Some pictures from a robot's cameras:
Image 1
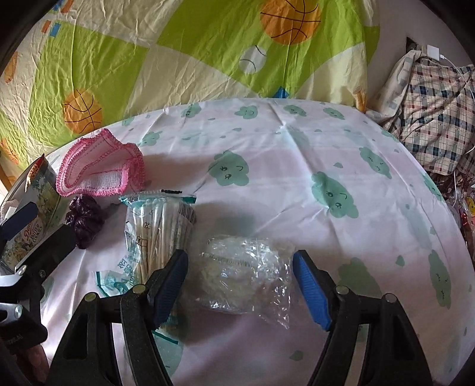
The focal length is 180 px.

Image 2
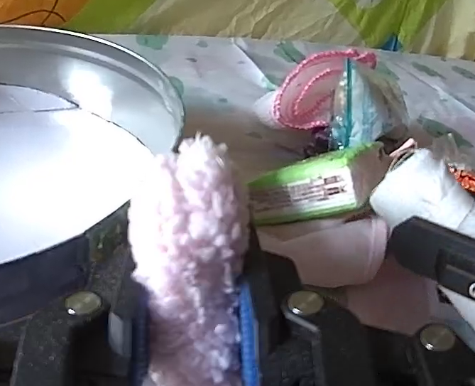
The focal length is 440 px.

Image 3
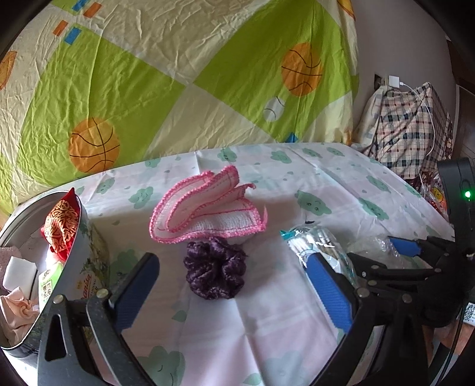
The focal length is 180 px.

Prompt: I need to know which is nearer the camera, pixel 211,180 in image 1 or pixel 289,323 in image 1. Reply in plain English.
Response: Of the two, pixel 211,180 in image 1 and pixel 289,323 in image 1, the one nearest the camera is pixel 289,323 in image 1.

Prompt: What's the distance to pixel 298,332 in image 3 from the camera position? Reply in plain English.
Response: From the lens, pixel 298,332 in image 3 is about 115 mm away.

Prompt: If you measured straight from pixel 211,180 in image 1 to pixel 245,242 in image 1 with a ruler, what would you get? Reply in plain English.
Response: The real-world distance between pixel 211,180 in image 1 and pixel 245,242 in image 1 is approximately 89 mm.

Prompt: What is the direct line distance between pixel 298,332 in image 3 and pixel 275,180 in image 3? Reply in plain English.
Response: The distance from pixel 298,332 in image 3 to pixel 275,180 in image 3 is 243 mm.

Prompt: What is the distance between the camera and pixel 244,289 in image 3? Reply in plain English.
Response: The depth at pixel 244,289 in image 3 is 153 mm.

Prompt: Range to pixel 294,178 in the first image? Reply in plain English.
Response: The range from the camera to pixel 294,178 in the first image is 183 mm.

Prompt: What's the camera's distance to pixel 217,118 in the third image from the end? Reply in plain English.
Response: The depth at pixel 217,118 in the third image from the end is 297 mm.

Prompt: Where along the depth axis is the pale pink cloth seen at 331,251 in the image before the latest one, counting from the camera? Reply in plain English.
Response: From the lens, the pale pink cloth seen at 331,251 in the image before the latest one is about 201 mm away.

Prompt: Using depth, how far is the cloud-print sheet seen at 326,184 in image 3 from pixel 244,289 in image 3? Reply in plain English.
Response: The segment joining the cloud-print sheet seen at 326,184 in image 3 and pixel 244,289 in image 3 has a length of 243 mm.

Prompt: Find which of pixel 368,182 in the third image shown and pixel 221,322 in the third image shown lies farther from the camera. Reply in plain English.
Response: For pixel 368,182 in the third image shown versus pixel 221,322 in the third image shown, the deeper object is pixel 368,182 in the third image shown.

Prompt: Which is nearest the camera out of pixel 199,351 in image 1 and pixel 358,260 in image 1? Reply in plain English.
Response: Looking at pixel 199,351 in image 1 and pixel 358,260 in image 1, the camera sits closer to pixel 199,351 in image 1.

